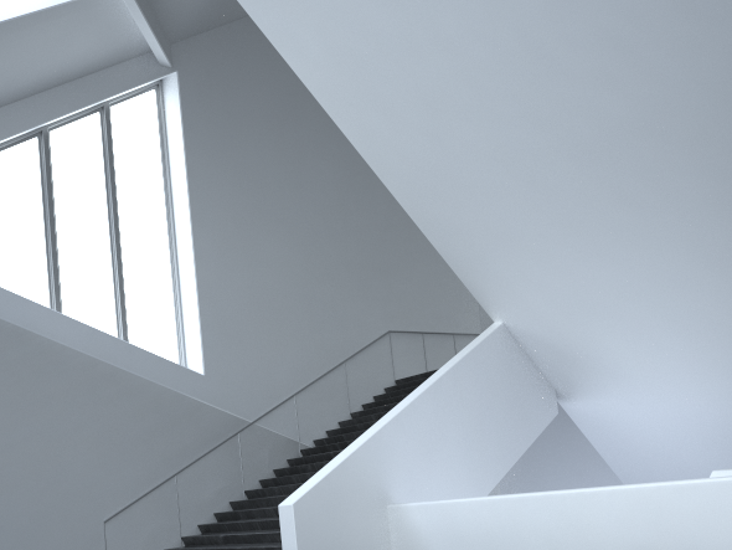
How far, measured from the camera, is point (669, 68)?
9.90 m

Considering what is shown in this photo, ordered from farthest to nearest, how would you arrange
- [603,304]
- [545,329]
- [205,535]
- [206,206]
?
[206,206], [205,535], [545,329], [603,304]

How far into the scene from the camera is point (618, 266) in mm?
13615

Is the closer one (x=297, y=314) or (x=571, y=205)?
(x=571, y=205)

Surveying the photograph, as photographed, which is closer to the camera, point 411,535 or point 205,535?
point 411,535

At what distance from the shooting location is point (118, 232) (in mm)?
20425

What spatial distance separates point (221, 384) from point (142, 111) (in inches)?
214

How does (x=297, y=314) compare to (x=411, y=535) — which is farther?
(x=297, y=314)

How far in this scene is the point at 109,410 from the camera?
62.0ft

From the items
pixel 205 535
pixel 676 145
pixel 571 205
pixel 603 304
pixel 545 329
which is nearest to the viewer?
pixel 676 145

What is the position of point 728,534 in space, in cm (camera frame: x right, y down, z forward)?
(312, 223, 918)

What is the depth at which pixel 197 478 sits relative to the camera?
19.9 m

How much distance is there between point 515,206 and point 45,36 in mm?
8581

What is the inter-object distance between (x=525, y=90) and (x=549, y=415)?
26.6 feet

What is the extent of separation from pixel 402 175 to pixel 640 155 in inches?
182

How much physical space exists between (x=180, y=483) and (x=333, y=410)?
13.5ft

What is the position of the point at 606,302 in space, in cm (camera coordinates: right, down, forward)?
(324, 37, 1469)

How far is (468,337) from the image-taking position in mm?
26404

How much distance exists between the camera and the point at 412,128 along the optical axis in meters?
13.9

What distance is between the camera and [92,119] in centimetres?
2068

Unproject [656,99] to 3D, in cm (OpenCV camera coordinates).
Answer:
(276, -166, 1039)

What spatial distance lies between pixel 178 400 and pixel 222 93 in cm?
630

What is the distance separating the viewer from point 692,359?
1451cm
